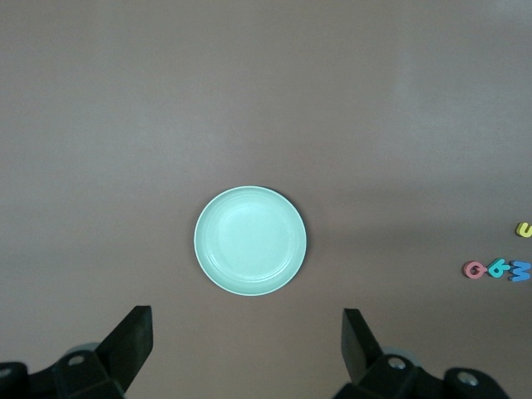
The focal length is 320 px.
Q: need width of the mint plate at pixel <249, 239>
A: About 20.1 centimetres.
